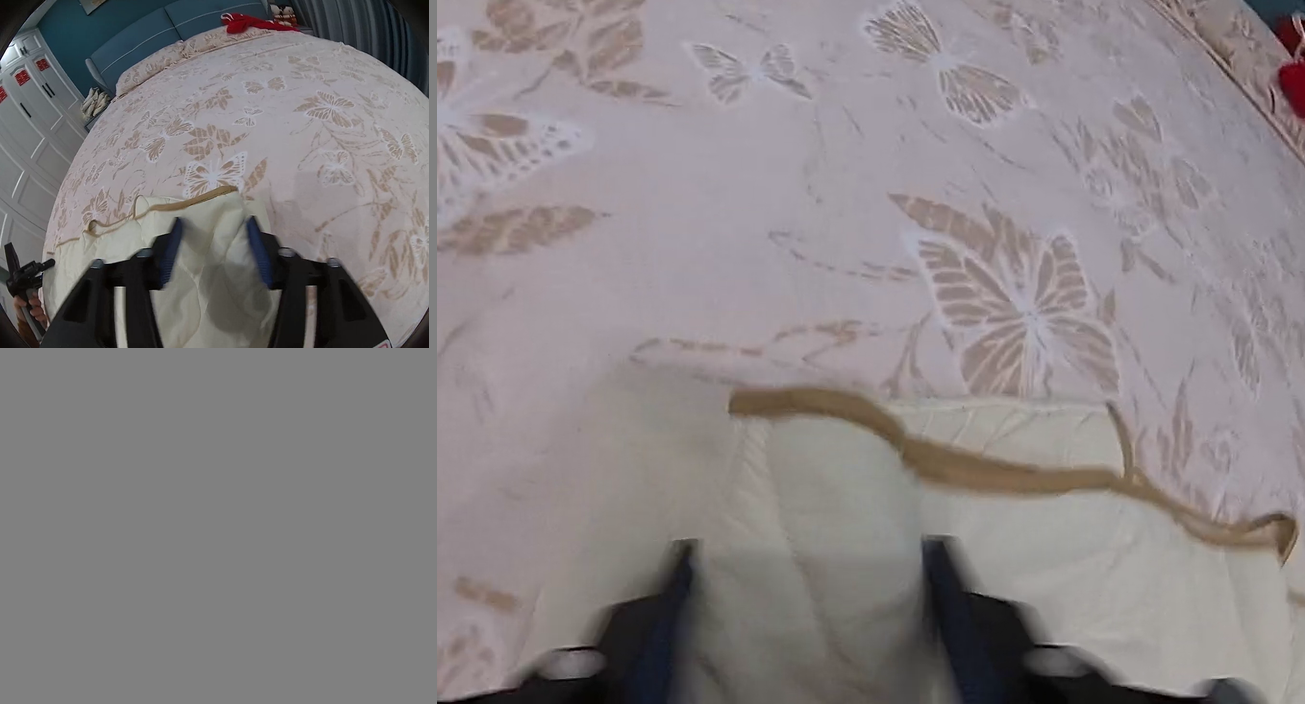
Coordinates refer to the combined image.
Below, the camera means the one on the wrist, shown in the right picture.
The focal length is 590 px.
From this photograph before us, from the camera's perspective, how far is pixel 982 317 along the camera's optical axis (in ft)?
0.88

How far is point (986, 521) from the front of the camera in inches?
7.59

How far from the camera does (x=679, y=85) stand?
0.780 ft

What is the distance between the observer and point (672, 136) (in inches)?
8.79

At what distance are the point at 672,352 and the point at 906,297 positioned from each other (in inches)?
4.12

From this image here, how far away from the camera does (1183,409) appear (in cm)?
32.1

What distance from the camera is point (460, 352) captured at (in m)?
0.15

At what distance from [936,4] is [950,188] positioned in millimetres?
220

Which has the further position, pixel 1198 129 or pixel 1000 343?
pixel 1198 129

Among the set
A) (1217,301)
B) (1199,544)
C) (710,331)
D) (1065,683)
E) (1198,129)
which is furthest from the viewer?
(1198,129)

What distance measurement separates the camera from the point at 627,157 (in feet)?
0.68

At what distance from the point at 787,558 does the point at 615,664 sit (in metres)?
0.08

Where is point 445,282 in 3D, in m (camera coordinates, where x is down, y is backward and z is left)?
(-0.025, -0.152, 0.134)

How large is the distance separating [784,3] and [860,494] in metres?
0.29

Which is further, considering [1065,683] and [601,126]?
[601,126]

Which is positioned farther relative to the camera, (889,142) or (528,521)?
(889,142)

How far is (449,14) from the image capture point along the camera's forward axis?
0.19 m

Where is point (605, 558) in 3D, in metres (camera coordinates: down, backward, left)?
(0.056, -0.143, 0.072)

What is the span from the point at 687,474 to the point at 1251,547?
0.30 meters

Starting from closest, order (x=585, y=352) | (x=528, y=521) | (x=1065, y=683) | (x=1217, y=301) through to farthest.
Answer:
(x=1065, y=683) < (x=528, y=521) < (x=585, y=352) < (x=1217, y=301)

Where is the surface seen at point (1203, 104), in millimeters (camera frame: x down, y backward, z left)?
(-366, -714, -492)

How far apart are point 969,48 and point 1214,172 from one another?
1.194 ft

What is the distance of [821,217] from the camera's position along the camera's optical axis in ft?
0.80
